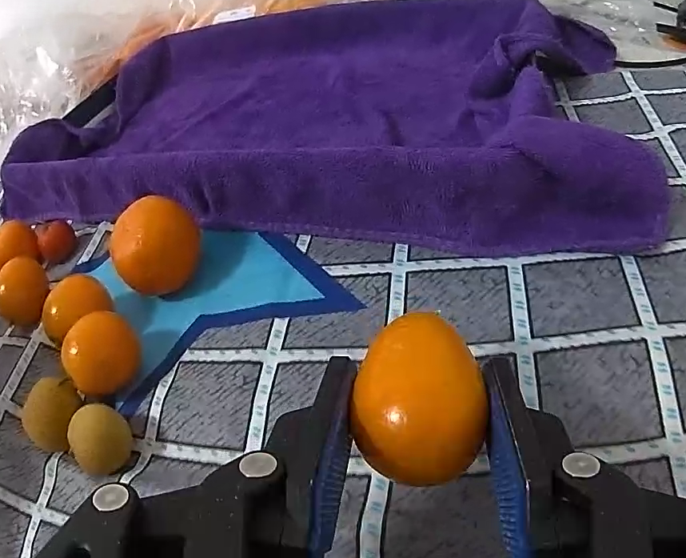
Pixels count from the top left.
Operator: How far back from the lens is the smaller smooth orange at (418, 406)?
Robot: about 0.094 m
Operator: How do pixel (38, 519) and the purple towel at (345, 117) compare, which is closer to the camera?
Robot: pixel (38, 519)
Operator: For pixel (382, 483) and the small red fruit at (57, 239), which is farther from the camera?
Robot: the small red fruit at (57, 239)
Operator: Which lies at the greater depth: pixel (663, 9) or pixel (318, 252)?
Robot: pixel (663, 9)
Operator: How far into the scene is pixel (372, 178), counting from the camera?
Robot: about 0.180 m
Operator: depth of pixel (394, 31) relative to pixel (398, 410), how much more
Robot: about 0.225 m
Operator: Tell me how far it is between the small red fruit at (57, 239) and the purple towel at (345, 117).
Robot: about 0.178 m
